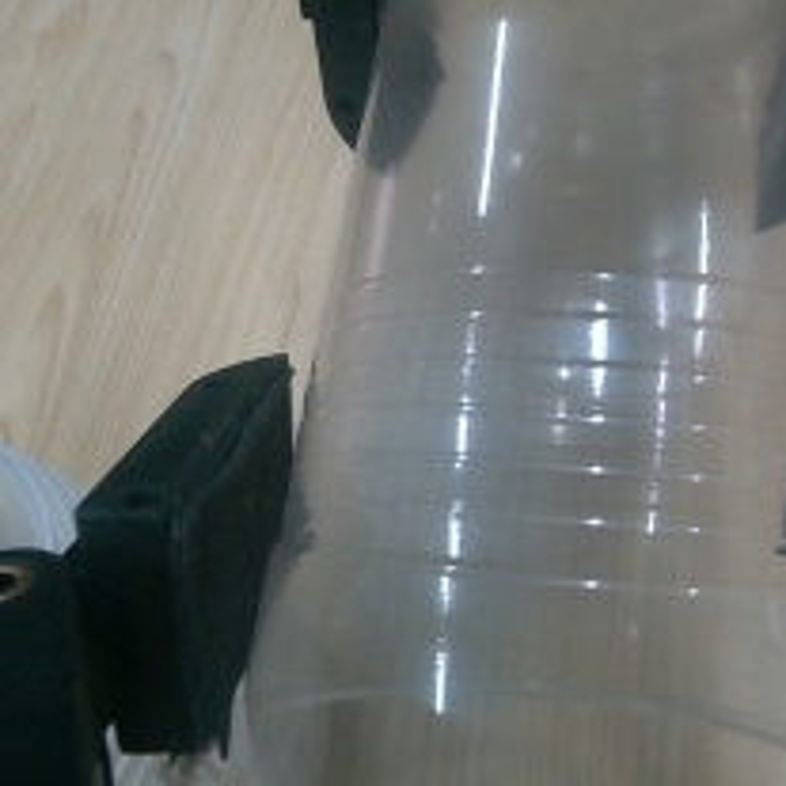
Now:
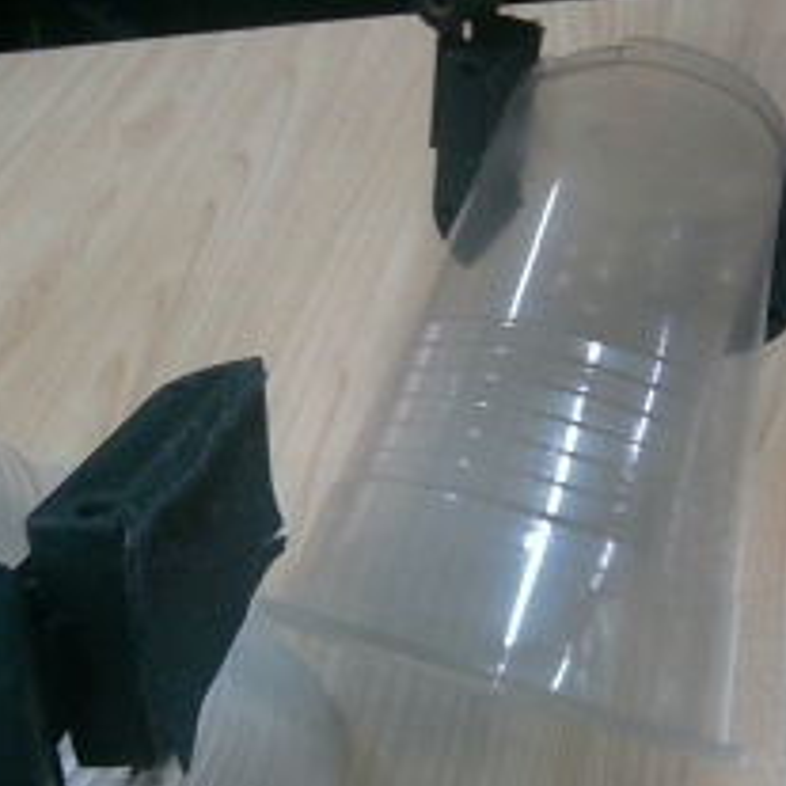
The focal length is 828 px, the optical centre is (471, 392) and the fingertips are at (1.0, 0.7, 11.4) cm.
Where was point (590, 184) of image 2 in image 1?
[535, 27]
